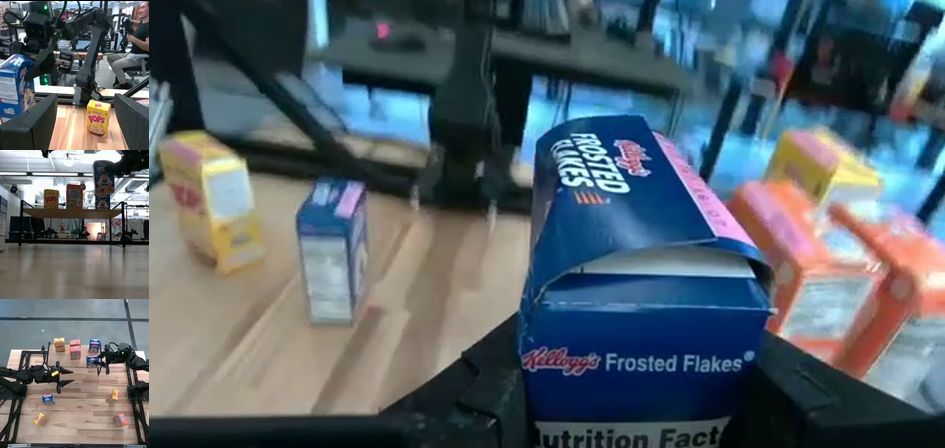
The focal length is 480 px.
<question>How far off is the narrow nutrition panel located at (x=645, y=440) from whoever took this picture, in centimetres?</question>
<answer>From the viewpoint of this photo, the narrow nutrition panel located at (x=645, y=440) is 8 cm away.</answer>
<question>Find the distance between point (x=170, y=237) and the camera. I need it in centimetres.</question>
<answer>Point (x=170, y=237) is at a depth of 55 cm.</answer>
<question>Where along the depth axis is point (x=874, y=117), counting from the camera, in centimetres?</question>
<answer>From the lens, point (x=874, y=117) is about 206 cm away.</answer>
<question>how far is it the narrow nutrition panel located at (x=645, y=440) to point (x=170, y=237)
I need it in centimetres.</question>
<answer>Going straight from the narrow nutrition panel located at (x=645, y=440) to point (x=170, y=237) covers 64 cm.</answer>
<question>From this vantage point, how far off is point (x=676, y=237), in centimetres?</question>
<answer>From the lens, point (x=676, y=237) is about 7 cm away.</answer>
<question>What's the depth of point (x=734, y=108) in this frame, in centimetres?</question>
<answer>Relative to the camera, point (x=734, y=108) sits at a depth of 245 cm.</answer>
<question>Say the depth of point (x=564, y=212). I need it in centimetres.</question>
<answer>Relative to the camera, point (x=564, y=212) sits at a depth of 8 cm.</answer>
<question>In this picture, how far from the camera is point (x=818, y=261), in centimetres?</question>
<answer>In camera coordinates, point (x=818, y=261) has a depth of 19 cm.</answer>
